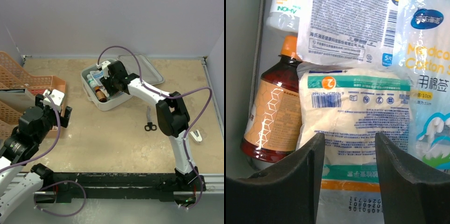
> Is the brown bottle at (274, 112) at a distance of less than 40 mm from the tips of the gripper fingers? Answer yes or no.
no
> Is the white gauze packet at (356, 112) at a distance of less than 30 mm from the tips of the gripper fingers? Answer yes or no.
yes
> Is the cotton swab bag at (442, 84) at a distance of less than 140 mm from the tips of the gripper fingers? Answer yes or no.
yes
